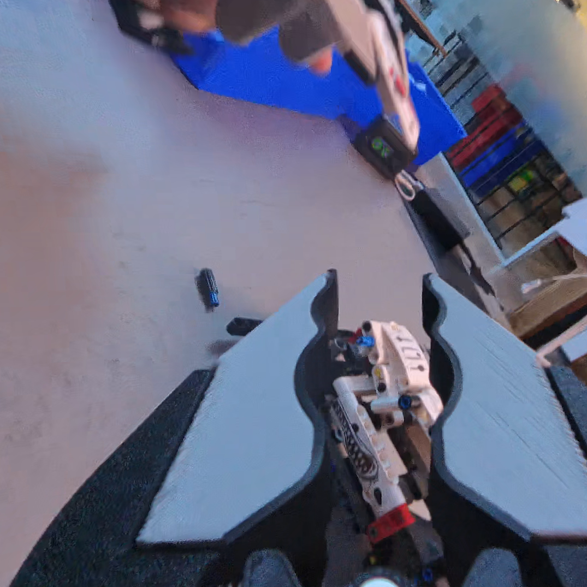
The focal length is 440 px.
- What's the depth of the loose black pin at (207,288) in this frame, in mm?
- 275 mm
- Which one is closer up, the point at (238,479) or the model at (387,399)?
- the point at (238,479)
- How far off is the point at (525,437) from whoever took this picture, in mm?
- 69 mm
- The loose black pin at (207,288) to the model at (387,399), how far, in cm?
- 13 cm
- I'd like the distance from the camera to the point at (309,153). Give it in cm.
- 51 cm
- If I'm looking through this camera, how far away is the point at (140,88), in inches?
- 14 in
